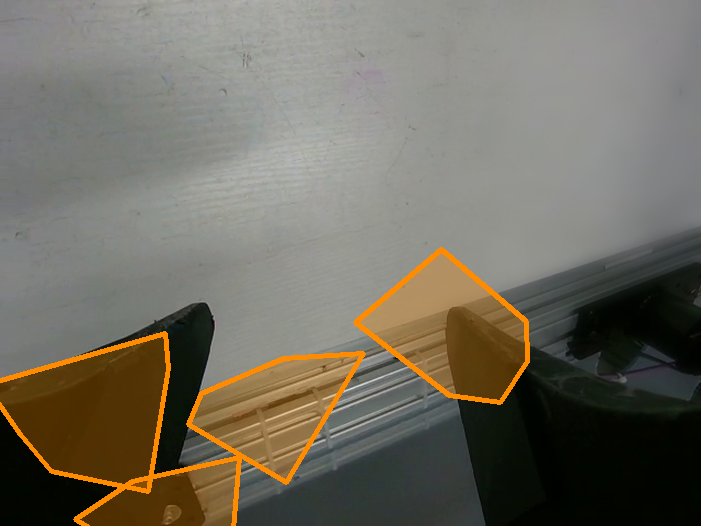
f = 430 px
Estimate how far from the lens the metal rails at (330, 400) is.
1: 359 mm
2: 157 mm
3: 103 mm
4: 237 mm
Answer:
1
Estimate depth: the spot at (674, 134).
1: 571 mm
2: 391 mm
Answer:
2
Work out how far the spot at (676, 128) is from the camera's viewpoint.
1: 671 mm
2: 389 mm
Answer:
2
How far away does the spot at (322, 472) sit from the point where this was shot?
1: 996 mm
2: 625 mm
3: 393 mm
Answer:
3
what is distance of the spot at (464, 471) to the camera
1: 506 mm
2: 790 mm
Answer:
1
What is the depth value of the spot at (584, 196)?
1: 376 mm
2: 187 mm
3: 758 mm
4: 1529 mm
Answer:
1
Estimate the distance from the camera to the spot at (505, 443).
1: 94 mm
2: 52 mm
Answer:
1
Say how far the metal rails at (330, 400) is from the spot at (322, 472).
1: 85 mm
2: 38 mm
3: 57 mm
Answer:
1
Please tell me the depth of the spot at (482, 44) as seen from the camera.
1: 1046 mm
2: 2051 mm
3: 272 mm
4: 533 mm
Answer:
3
